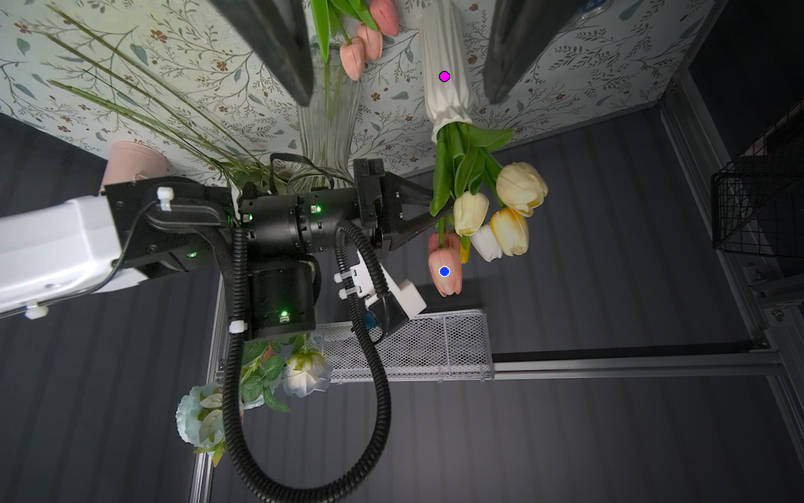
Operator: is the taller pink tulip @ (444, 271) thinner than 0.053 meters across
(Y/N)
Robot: Y
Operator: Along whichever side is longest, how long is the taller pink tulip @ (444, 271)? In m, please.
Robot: 0.050 meters
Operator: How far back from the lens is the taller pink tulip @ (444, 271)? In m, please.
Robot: 0.297 meters
